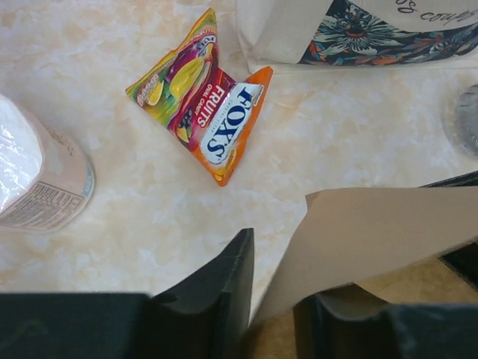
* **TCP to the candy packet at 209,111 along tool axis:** 18.8 centimetres
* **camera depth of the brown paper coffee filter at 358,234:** 11.6 centimetres
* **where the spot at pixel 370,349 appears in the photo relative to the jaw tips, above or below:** below
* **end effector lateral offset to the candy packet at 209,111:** 6.0 centimetres to the left
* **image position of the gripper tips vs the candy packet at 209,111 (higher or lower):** lower
